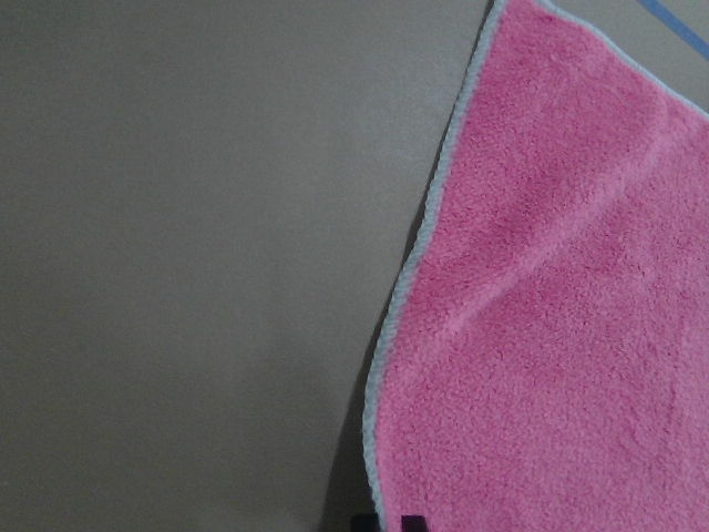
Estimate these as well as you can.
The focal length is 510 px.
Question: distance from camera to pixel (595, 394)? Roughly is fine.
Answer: Depth: 0.21 meters.

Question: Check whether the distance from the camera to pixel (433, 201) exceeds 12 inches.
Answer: no

